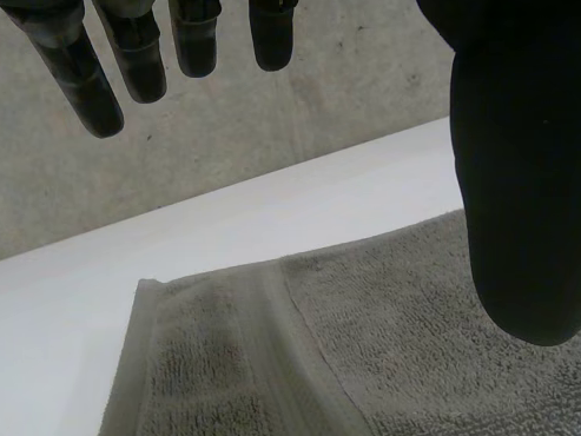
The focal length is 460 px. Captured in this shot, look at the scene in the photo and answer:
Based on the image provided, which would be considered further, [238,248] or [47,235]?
[47,235]

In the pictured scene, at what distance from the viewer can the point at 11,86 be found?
587 mm

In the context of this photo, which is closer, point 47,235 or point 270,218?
point 270,218

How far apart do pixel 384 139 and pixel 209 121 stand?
27.3 centimetres

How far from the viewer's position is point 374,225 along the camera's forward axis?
0.418 m

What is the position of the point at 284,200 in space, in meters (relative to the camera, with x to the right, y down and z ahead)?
(-0.007, -0.020, 0.557)

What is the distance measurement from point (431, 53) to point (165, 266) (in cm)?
55.5

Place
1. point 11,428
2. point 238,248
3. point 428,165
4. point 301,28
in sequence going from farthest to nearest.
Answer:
1. point 301,28
2. point 428,165
3. point 238,248
4. point 11,428

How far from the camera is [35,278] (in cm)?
51.6

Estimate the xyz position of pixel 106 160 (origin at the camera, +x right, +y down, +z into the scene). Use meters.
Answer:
(-0.254, -0.078, 0.642)

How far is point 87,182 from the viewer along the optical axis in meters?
0.642

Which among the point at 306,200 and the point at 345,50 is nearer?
the point at 306,200

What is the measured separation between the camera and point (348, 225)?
43.3cm

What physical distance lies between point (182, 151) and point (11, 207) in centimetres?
24.0

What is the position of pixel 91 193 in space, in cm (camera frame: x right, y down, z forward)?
(-27.8, -3.3, 64.6)

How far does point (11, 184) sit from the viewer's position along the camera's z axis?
0.612 metres

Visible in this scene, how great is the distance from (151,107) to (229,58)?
0.128 m

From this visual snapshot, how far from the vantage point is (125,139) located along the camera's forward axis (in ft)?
2.110

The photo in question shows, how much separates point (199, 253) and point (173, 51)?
317mm

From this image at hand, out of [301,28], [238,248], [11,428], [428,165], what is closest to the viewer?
[11,428]

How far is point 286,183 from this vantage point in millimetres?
635

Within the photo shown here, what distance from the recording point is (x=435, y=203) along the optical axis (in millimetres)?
432

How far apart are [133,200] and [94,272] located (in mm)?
202
